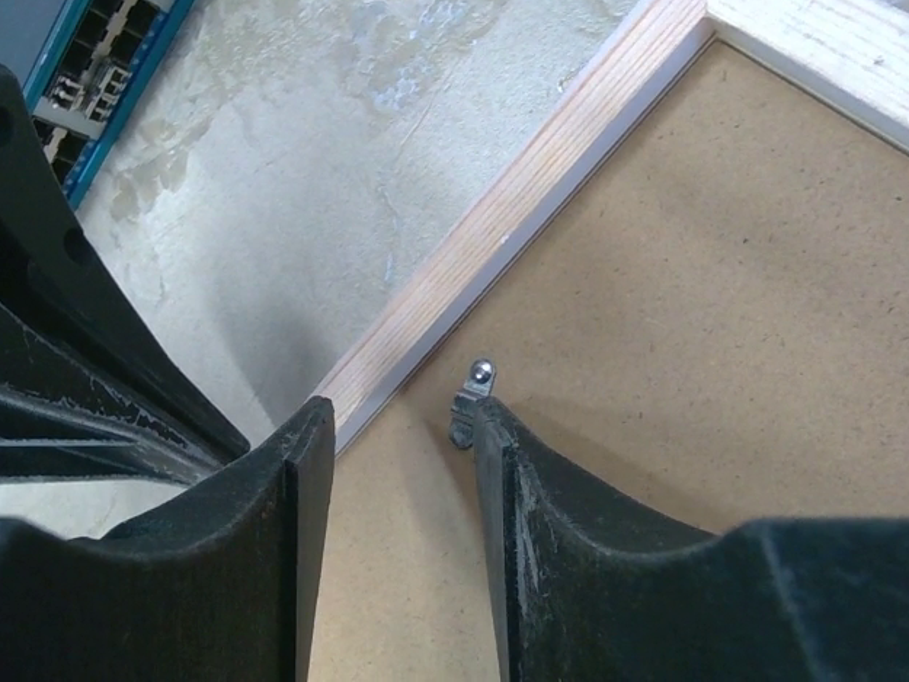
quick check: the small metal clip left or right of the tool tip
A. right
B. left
A
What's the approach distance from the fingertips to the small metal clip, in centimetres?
0.5 cm.
